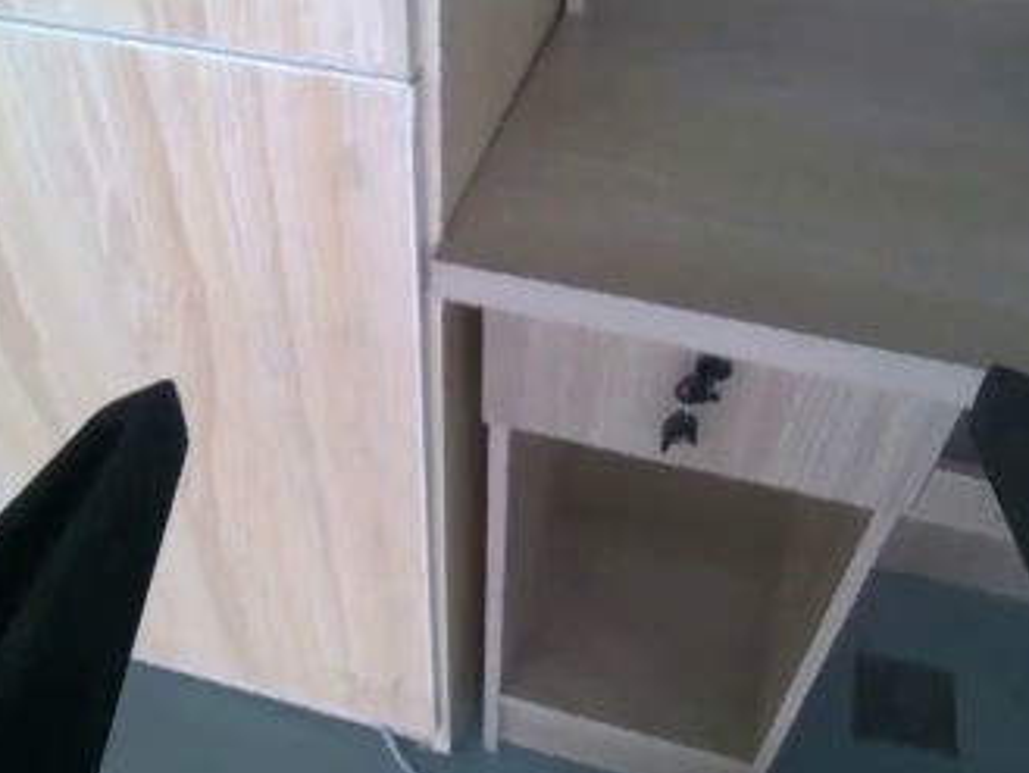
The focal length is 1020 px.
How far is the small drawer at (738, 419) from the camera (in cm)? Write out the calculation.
Physical size ≈ 28.3 cm
Opposite edges: (486, 365), (932, 461)
Size in the image = √((932 − 486)² + (461 − 365)²) = 456 px
Depth = focal length × physical size ÷ size in the image = 1020 × 28.3 ÷ 456 = 63.3 cm
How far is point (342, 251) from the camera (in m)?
0.608
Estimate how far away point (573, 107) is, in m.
0.703
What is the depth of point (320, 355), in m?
0.676
